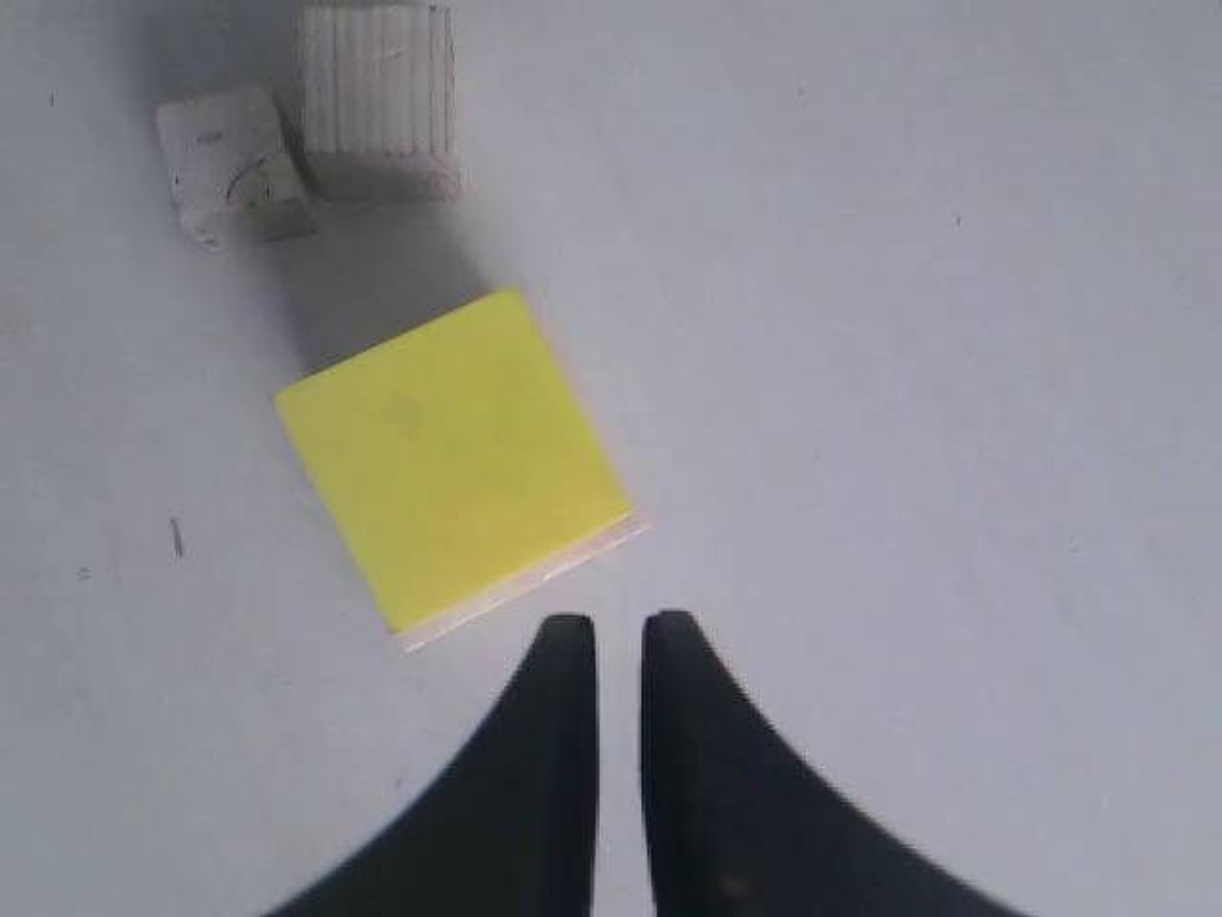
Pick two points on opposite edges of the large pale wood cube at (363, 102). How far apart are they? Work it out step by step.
True size ≈ 4.7 cm
Edge pixels: (303, 104), (452, 101)
Size in pixels = sqrt((452 - 303)^2 + (104 - 101)^2) = 149 px
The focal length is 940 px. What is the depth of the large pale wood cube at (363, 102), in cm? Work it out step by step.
Depth = focal length * true size / size in pixels = 940 * 4.7 / 149 = 29.7 cm
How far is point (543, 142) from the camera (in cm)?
36.5
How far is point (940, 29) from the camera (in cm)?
39.4
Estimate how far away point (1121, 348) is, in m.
0.387
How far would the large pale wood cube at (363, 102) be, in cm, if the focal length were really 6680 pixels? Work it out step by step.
Depth = focal length * true size / size in pixels = 6680 * 4.7 / 149 = 210.7 cm
